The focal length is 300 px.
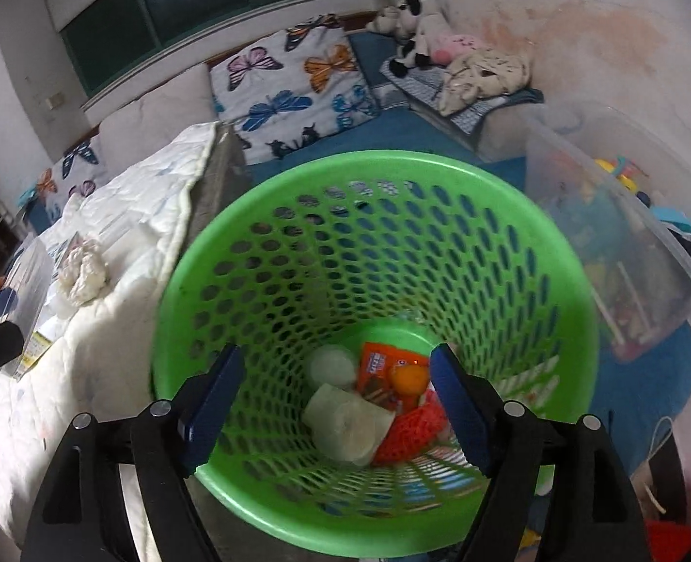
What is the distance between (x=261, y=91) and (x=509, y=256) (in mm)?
1039

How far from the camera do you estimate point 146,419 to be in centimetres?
6.2

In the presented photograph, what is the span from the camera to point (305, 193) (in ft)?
0.790

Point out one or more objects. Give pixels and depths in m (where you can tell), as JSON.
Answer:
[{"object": "clear box", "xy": [29, 277]}, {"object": "clear cup", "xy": [332, 369]}, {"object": "quilt", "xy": [140, 228], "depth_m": 0.266}, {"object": "crumpled white tissue", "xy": [85, 272], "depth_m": 0.193}, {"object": "orange wrapper", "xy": [383, 369], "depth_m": 0.352}]

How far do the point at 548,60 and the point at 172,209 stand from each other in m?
0.899

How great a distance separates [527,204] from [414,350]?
249mm

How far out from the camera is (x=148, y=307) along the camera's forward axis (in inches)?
7.45

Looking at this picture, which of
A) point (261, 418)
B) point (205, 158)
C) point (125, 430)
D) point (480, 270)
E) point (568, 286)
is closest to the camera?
point (125, 430)

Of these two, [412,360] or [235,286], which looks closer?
[235,286]

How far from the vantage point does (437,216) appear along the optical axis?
244 millimetres

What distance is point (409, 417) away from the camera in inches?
10.61

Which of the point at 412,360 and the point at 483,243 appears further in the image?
the point at 412,360

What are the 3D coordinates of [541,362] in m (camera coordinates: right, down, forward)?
(0.123, 0.053, 0.154)

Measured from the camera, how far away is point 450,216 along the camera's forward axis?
0.774ft

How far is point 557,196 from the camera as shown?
38.1cm

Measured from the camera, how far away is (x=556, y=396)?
0.384 feet

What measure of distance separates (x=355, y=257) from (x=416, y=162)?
12.1 cm

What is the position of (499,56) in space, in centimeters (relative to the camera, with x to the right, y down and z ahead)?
(47.0, -66.2, 61.1)
